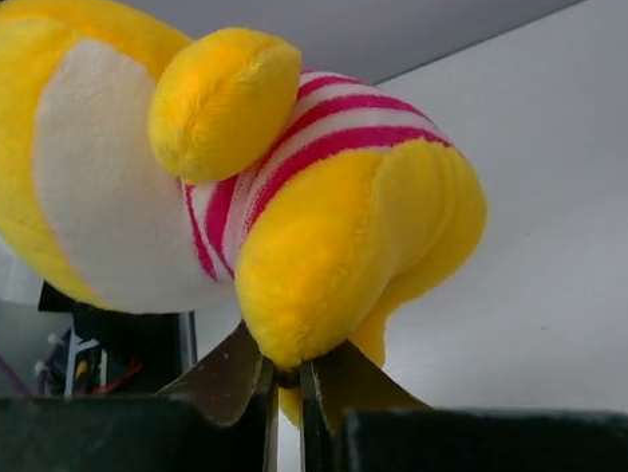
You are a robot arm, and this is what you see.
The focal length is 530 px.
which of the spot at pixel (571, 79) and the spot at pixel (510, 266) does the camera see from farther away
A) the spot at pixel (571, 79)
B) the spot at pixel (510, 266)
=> A
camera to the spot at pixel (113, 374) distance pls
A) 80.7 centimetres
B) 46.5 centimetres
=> B
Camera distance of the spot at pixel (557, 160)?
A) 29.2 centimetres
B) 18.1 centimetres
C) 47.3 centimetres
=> C
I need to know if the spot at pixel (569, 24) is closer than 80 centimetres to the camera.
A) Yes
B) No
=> A
